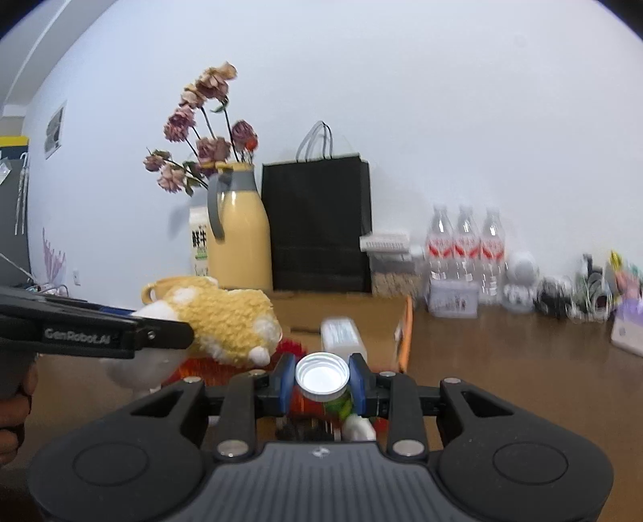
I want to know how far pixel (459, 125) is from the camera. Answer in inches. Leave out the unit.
23.0
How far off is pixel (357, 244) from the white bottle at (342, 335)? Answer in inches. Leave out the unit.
13.5
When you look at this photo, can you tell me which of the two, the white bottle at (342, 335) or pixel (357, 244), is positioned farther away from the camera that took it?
pixel (357, 244)
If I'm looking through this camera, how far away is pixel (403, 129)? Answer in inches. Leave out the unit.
24.9
